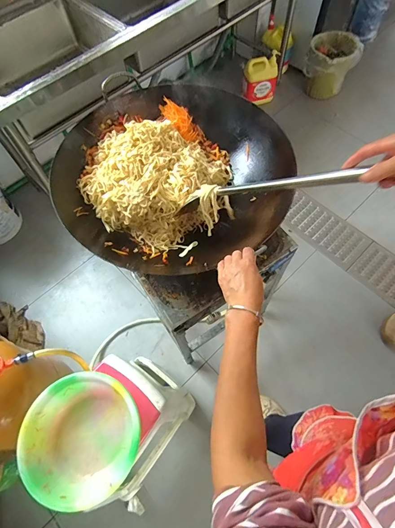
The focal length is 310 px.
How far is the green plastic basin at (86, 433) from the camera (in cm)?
80.6
